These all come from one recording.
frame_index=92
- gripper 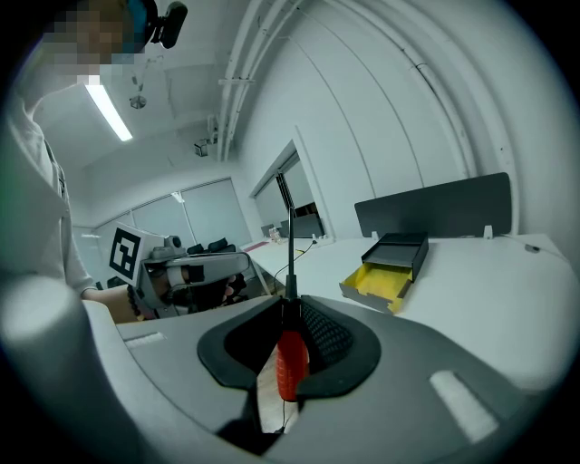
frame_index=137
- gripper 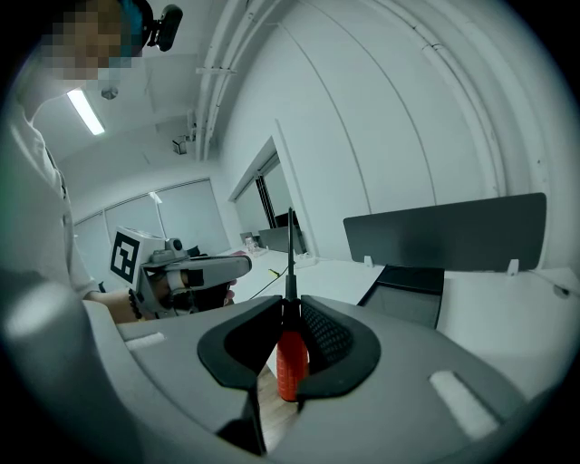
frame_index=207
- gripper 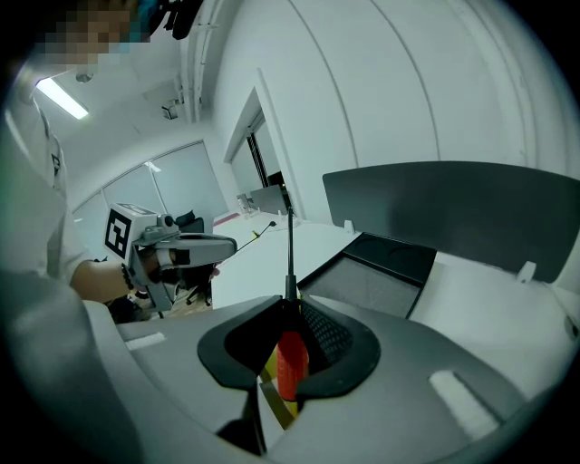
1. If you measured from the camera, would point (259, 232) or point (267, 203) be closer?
point (259, 232)
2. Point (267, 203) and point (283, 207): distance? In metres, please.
0.3 metres
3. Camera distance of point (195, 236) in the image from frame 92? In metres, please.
2.6 metres
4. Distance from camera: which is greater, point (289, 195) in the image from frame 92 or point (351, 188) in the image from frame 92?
point (289, 195) in the image from frame 92
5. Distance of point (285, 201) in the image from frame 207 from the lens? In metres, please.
1.0 metres
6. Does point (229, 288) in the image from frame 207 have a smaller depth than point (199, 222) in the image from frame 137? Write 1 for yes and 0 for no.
1
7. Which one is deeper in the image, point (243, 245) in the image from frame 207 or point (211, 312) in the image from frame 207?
point (243, 245) in the image from frame 207
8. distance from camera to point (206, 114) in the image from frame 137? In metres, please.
1.5 metres
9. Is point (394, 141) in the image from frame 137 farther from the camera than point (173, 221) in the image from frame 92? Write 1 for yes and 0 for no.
0
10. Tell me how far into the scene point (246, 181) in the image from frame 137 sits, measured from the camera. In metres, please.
2.0 metres
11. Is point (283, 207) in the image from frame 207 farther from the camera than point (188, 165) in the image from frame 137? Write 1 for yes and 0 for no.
0
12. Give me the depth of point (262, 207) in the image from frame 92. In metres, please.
2.9 metres
